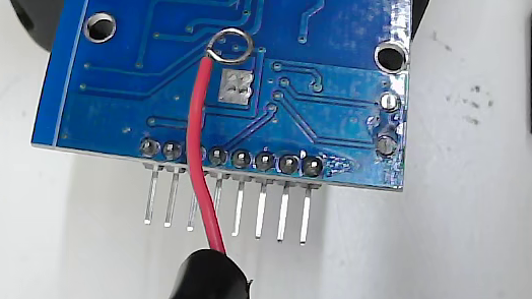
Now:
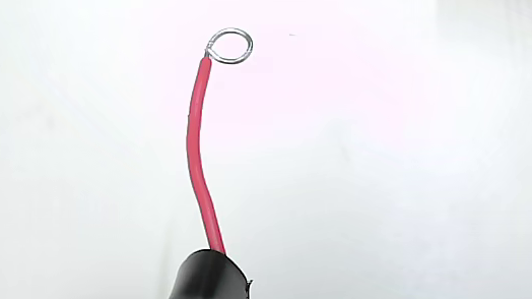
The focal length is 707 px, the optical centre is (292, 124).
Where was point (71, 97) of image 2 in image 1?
out of view
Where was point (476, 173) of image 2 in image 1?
out of view
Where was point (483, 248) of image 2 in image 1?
out of view
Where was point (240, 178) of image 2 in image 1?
out of view
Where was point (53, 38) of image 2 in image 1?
out of view
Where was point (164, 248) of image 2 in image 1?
out of view
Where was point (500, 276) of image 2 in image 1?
out of view
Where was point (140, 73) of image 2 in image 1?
out of view
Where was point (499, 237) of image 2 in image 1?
out of view
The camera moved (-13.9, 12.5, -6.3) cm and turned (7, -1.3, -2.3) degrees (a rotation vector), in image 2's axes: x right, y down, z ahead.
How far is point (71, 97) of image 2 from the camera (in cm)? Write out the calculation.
Match in image 1: out of view, so can't triangulate
Depth ≈ 26.9 cm
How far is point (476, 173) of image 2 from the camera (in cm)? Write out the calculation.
Match in image 1: out of view, so can't triangulate
Depth ≈ 25.1 cm
